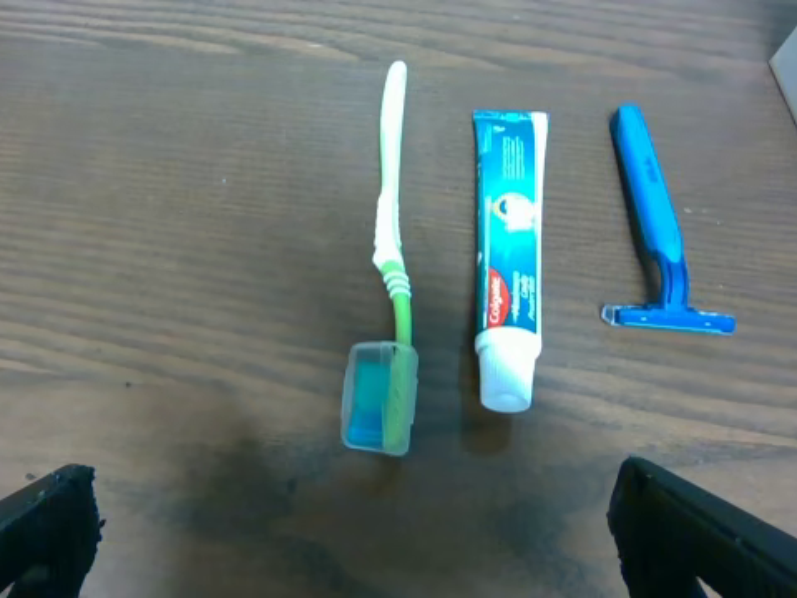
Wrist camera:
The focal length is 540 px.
in this photo, which way does the blue razor near column 651, row 210 have to slide to end up at the toothpaste tube near column 508, row 249: right or left?
Options: left | right
Answer:
left
Quick check: is the gripper on the right side of the green-and-white toothbrush near column 391, row 216?
Options: No | Yes
Answer:
No
If the camera-carrying gripper advances 0.084 m, do the fingertips travel past the point even with the toothpaste tube near column 508, row 249?
Options: Yes | No
Answer:
No
